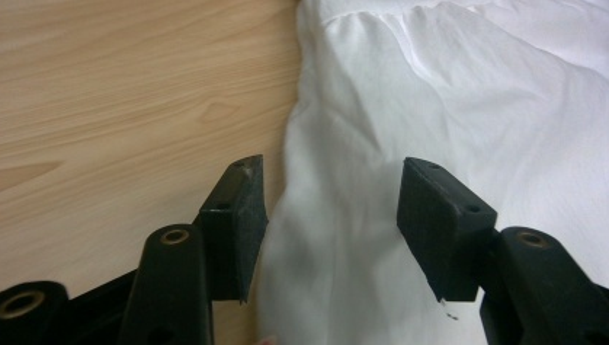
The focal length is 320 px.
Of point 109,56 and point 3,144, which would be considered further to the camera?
point 109,56

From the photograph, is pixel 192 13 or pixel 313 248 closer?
pixel 313 248

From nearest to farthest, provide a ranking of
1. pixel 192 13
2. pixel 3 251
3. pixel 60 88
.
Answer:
pixel 3 251, pixel 60 88, pixel 192 13

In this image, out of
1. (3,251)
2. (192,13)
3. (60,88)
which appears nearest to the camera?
(3,251)

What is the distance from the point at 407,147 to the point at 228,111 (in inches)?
3.68

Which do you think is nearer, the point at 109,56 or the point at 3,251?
the point at 3,251

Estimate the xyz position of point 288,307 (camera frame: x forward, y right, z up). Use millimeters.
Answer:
(105, -5, -45)

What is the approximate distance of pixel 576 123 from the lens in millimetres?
193

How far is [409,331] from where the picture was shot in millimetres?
105

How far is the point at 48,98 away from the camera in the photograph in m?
0.154

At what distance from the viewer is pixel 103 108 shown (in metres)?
0.155

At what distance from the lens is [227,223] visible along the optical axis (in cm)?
7.4

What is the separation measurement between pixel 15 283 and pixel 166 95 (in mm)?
101

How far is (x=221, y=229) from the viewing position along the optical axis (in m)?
0.075

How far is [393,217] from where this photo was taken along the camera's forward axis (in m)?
0.128

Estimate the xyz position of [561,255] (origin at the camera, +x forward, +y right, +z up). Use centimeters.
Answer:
(6.4, 5.3, -1.7)

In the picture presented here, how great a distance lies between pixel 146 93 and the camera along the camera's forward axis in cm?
16.2

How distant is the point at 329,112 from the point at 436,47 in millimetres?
96

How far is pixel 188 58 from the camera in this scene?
0.176 meters

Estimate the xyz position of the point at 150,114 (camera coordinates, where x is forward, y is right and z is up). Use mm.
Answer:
(157, -77, 29)

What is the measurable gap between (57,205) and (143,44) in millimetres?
98

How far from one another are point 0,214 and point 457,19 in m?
0.273

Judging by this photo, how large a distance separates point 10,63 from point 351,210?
0.607 feet
